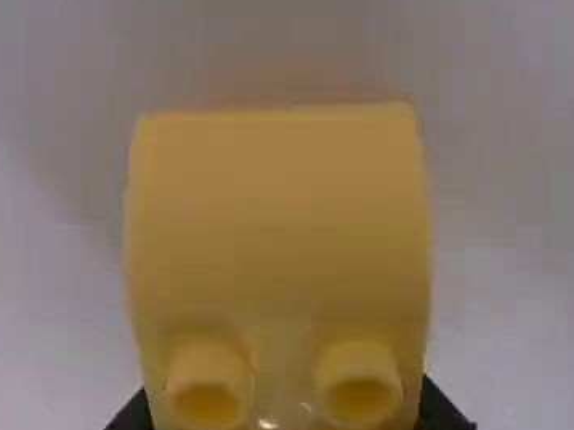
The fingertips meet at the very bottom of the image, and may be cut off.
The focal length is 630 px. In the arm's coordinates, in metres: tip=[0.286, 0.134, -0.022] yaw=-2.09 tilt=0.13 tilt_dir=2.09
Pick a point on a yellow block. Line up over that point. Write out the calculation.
Yellow block: pixel (281, 252)
Going straight down, the gripper lands at: (291, 409)
Gap right in the picture ≈ 0.000 m
Gap up in the picture ≈ 0.040 m
Picture right, in the arm's axes = (cos(yaw), sin(yaw)) = (cos(-2.09), sin(-2.09)) = (-0.496, -0.868)
Picture up, in the arm's axes = (-sin(yaw), cos(yaw)) = (0.868, -0.496)
Move = gap right * picture right + gap up * picture up = 0.000 * (-0.496, -0.868) + 0.040 * (0.868, -0.496) = (0.035, -0.020) m
New position = tip + move = (0.286, 0.134) + (0.035, -0.020) = (0.321, 0.114) m
Length of the move = sqrt(0.035^2 + (-0.020)^2) = 0.040 m
Lined up to begin with (within 0.02 m)? 0.040 >= 0.02, so no
